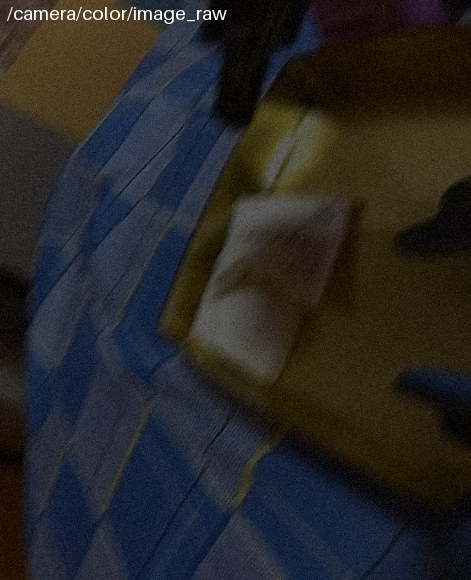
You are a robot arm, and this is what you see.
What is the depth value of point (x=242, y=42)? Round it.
Approx. 11 centimetres
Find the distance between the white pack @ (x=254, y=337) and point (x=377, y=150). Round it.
Approx. 17 centimetres
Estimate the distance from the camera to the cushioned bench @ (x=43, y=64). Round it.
Approx. 89 centimetres
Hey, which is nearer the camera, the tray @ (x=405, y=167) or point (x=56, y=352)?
The tray @ (x=405, y=167)
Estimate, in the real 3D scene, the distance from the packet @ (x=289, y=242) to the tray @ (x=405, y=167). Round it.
Approx. 10 centimetres
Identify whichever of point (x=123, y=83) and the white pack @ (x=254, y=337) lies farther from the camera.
Point (x=123, y=83)
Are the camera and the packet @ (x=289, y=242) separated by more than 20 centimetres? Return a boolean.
True
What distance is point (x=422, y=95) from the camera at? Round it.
Approx. 28 centimetres
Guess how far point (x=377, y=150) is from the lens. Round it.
Approx. 29 centimetres
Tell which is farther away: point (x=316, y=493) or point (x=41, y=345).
Point (x=41, y=345)
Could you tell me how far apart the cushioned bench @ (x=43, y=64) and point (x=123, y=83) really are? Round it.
Approx. 23 centimetres
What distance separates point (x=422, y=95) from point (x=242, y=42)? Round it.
Approx. 23 centimetres
